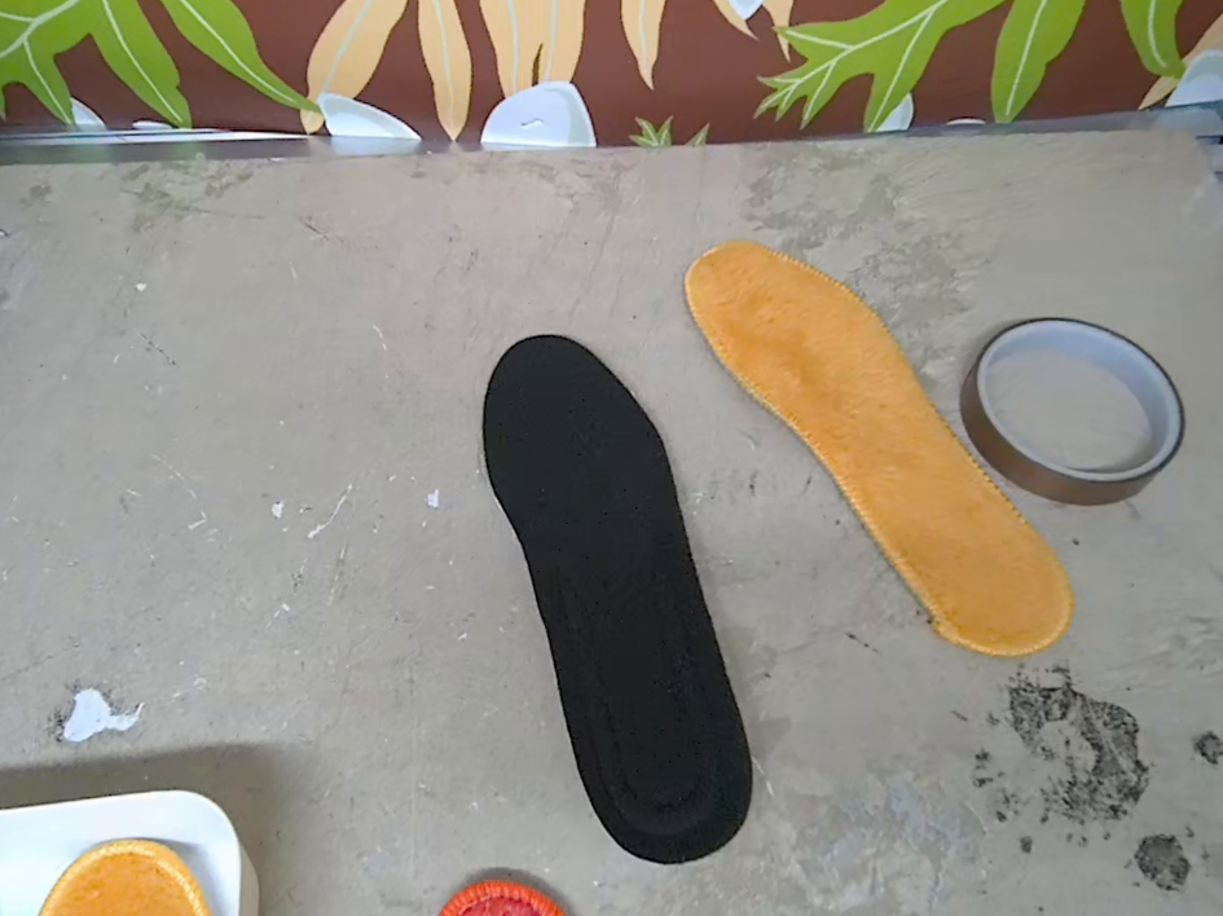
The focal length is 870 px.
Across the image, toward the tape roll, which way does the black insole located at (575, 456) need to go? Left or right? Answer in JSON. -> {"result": "right"}
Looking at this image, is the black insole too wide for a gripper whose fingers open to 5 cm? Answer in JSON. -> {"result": true}
